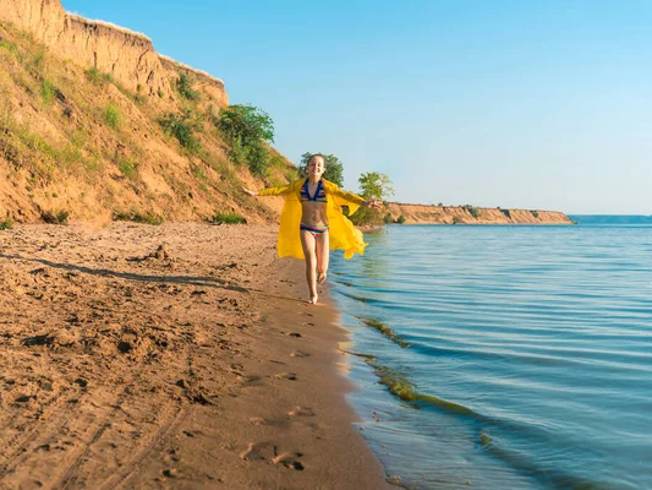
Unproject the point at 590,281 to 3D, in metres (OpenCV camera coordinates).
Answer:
(5.98, 0.82, 12.98)

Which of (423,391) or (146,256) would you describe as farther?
(146,256)

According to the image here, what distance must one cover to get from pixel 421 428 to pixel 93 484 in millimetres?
2109

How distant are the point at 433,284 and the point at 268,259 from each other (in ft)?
14.6

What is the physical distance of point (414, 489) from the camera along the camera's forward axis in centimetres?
289

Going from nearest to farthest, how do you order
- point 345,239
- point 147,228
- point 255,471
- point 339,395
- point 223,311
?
point 255,471 → point 339,395 → point 223,311 → point 345,239 → point 147,228

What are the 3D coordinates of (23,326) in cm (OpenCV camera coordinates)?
(-254, 68, 495)

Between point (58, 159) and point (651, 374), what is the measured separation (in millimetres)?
16779

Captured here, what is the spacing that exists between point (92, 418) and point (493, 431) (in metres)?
2.48

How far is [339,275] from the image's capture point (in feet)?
46.9

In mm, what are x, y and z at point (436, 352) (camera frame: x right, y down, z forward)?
(1170, 1137, 6139)

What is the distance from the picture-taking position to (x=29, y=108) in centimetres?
1882

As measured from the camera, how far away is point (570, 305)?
30.4 ft

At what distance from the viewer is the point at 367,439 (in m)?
3.54

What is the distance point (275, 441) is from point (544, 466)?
1533mm

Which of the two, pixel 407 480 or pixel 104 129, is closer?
pixel 407 480

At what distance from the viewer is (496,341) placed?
6.61m

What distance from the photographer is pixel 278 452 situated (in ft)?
10.3

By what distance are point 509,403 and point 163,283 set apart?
5387 mm

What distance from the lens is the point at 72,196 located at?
647 inches

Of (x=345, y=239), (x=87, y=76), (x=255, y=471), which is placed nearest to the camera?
(x=255, y=471)

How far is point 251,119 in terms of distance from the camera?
41.1m
